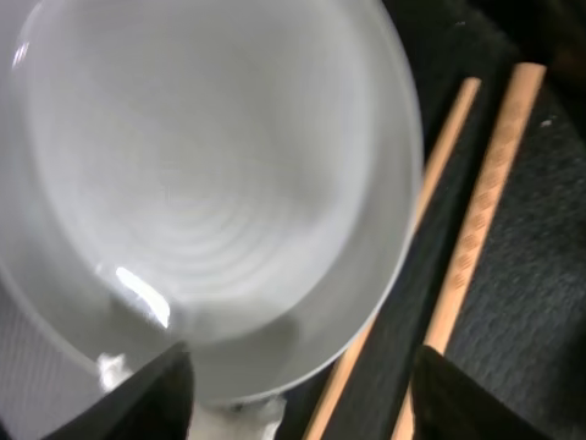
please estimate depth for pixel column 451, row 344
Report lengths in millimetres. It's 150 mm away.
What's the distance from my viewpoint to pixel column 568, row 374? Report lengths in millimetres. Close to 140 mm.
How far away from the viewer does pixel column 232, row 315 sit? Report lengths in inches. 6.8 in.
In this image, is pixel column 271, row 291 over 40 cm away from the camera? No.
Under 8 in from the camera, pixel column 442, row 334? Yes.
